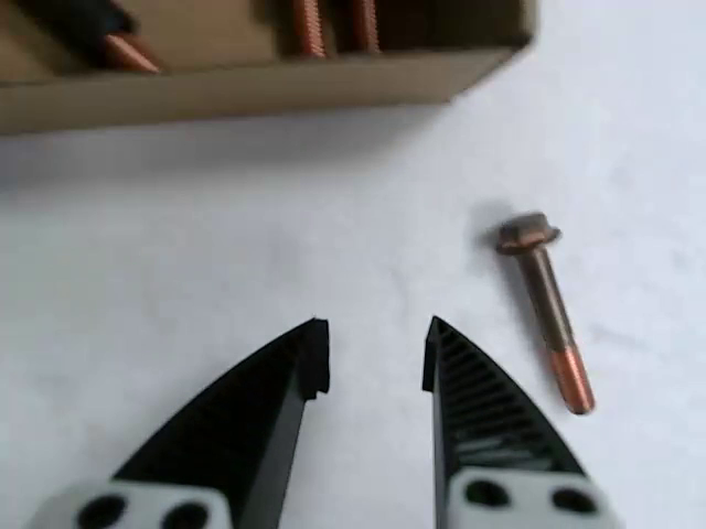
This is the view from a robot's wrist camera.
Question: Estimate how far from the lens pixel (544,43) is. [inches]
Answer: approx. 7.1 inches

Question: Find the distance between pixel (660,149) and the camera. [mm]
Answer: approx. 185 millimeters

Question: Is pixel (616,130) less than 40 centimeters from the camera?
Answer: yes

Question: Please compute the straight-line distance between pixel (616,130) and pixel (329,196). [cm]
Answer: approx. 10.8 centimeters

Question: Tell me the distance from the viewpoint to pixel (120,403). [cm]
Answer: approx. 16.4 centimeters

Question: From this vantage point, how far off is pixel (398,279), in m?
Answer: approx. 0.174 meters

